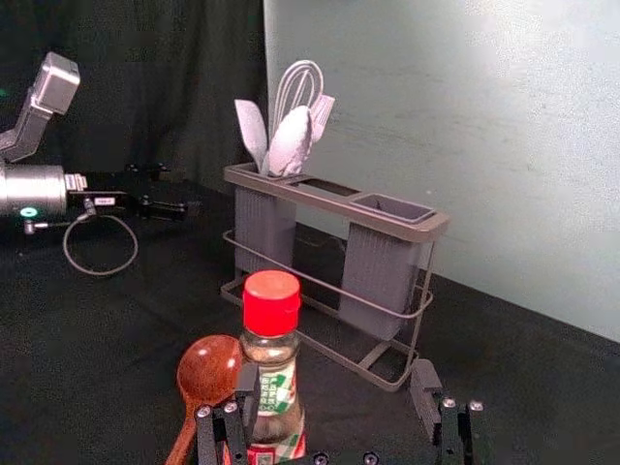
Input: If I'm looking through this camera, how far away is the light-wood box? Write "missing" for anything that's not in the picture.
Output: missing
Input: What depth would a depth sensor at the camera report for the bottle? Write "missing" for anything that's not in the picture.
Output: approximately 20.8 cm
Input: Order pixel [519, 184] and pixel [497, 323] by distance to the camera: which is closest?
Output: pixel [497, 323]
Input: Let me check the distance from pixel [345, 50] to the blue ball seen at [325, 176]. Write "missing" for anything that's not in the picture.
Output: missing
